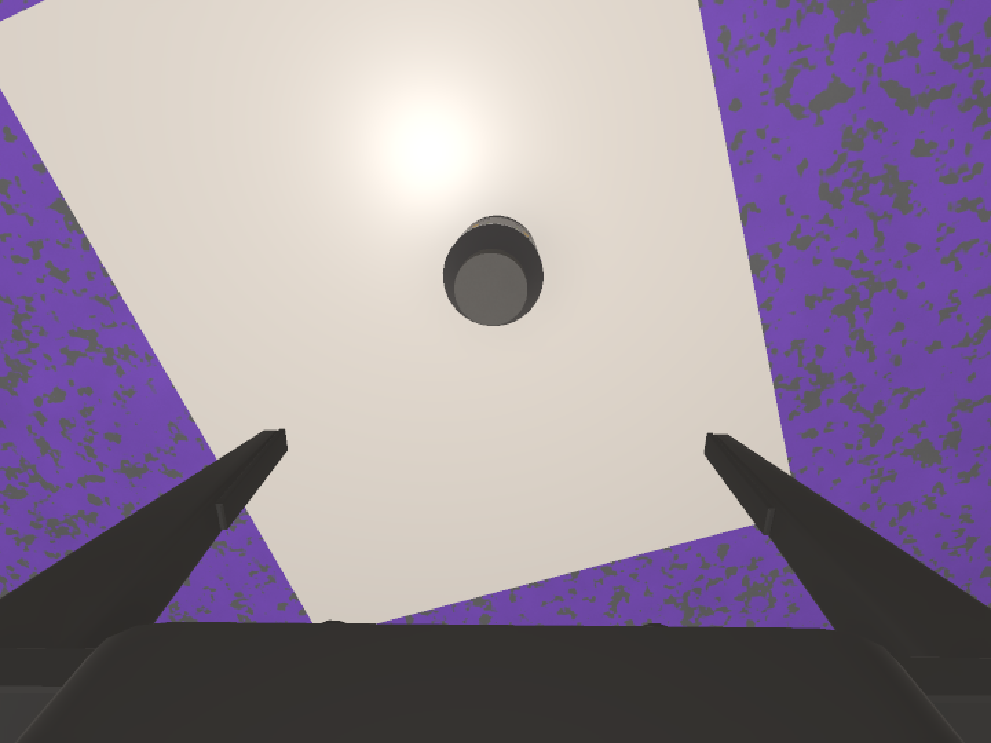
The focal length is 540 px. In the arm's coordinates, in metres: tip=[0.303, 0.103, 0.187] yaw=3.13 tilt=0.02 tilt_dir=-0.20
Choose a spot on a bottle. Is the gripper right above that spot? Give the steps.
Bottle: pixel (493, 271)
Where the gripper would land: (502, 322)
Gap right in the picture ≈ -0.003 m
Gap up in the picture ≈ 0.027 m
Picture right, in the arm's axes = (cos(yaw), sin(yaw)) = (cos(3.13), sin(3.13)) = (-1.000, 0.012)
Picture up, in the arm's axes = (-sin(yaw), cos(yaw)) = (-0.012, -1.000)
Move = gap right × picture right + gap up × picture up = -0.003 × (-1.000, 0.012) + 0.027 × (-0.012, -1.000) = (0.003, -0.027) m
Target = tip + move = (0.303, 0.103) + (0.003, -0.027) = (0.306, 0.076) m
Distance to move = √(0.003² + (-0.027)²) = 0.027 m
Lined up (within 0.02 m)? 0.027 ≥ 0.02, so no
